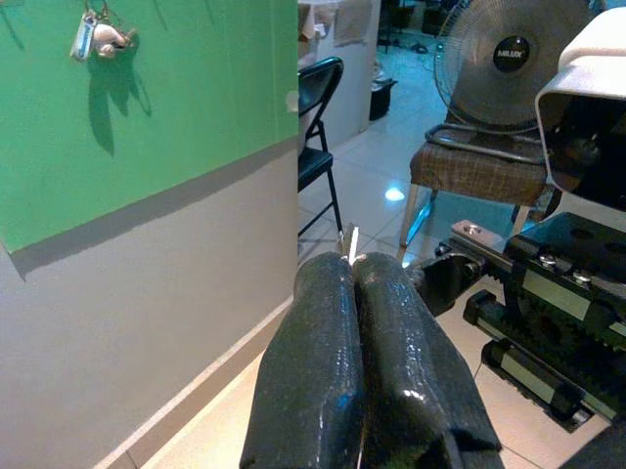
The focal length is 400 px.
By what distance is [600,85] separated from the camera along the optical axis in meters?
0.098

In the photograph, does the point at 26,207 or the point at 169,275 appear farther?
the point at 169,275

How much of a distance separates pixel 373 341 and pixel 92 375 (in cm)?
76.8

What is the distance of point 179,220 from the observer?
2.359ft

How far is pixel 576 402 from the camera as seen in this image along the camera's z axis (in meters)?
0.125

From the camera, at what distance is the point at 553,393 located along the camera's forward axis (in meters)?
0.130

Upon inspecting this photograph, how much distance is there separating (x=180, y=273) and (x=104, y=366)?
0.678 feet

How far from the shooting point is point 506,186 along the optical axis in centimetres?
113.1

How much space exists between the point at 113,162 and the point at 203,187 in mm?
186

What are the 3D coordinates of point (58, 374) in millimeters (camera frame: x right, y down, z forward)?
(-410, 221, 632)

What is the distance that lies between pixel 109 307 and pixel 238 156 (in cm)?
35.4

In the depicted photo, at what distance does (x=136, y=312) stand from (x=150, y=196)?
219 millimetres

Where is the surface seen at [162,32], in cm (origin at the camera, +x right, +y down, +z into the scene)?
(-21.5, -28.9, 55.8)

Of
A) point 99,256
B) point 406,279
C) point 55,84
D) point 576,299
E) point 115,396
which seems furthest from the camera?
point 115,396

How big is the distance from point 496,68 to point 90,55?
96.7 cm

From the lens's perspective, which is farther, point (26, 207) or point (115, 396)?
point (115, 396)

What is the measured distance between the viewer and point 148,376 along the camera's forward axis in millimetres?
799

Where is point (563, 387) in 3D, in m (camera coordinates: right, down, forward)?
(0.081, 0.049, 0.128)

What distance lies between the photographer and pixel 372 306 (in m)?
0.073

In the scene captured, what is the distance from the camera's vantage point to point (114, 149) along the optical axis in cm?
56.5

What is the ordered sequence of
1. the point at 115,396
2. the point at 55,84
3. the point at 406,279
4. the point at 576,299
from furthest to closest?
the point at 115,396 > the point at 55,84 > the point at 576,299 > the point at 406,279

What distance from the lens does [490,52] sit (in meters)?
1.043

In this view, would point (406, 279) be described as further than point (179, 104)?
No
